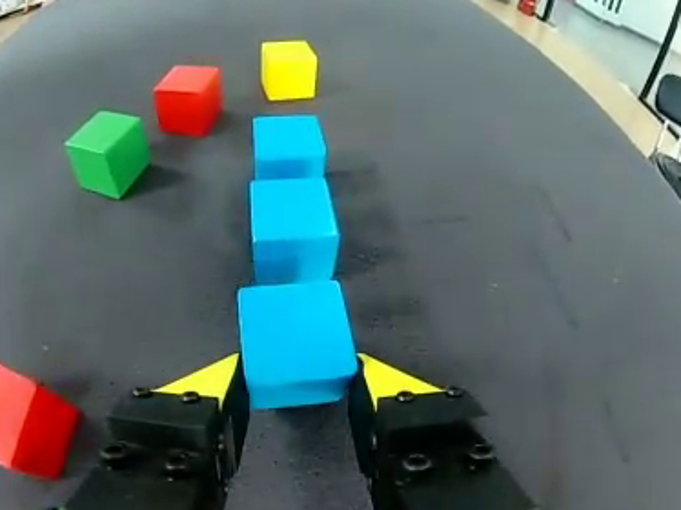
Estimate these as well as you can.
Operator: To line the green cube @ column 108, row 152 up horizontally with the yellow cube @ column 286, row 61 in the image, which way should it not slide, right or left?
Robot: left
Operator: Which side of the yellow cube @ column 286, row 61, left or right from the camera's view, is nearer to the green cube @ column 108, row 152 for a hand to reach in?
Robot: left
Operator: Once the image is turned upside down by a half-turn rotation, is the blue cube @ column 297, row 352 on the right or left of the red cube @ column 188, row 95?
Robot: left
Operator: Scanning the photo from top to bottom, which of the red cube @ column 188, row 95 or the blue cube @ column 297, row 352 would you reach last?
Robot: the blue cube
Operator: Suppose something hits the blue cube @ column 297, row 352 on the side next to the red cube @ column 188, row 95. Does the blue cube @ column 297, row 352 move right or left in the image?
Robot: right
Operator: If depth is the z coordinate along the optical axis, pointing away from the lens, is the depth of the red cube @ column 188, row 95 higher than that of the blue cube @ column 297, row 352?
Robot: yes
